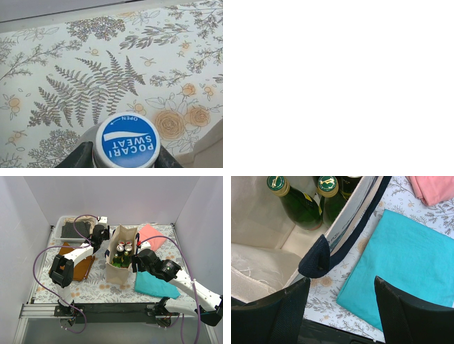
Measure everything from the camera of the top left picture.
**Need depth of the Pocari Sweat bottle at (125, 144) from the camera. Round it. Reply in plain English.**
The distance from the camera to the Pocari Sweat bottle at (125, 144) comes out to 12cm.

**Report the depth value at the spot at (109, 128). Round it. Reply in plain English.**
Measured from the camera, the spot at (109, 128) is 13cm away.

**Tell me which of the spot at (26, 25) and the spot at (66, 159) is more distant from the lens. Reply in plain English.**
Between the spot at (26, 25) and the spot at (66, 159), the greater distance from the camera belongs to the spot at (26, 25).

**I'd like the distance from the camera to the spot at (140, 58). Round it. Reply in plain English.**
The spot at (140, 58) has a depth from the camera of 39cm.

**How far is the spot at (26, 25) from the Pocari Sweat bottle at (125, 144)? Round it. Reply in plain English.**
A string stretched from the spot at (26, 25) to the Pocari Sweat bottle at (125, 144) would measure 34cm.

